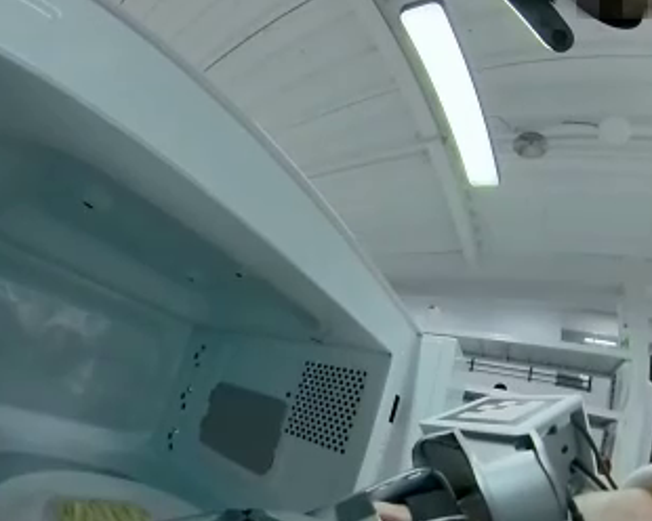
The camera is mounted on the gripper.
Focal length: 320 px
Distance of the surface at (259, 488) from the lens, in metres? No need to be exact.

The camera is 0.22 metres from the surface at (259, 488).

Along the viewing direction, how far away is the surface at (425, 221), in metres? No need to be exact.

The camera is 3.10 metres from the surface at (425, 221).

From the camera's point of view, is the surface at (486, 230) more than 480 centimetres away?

Nope

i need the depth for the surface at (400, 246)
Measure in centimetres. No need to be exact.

357 centimetres.

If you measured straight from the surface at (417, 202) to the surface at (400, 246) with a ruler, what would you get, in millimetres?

Roughly 757 millimetres in a straight line.

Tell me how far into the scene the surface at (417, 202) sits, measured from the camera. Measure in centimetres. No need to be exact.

Estimated at 290 centimetres.

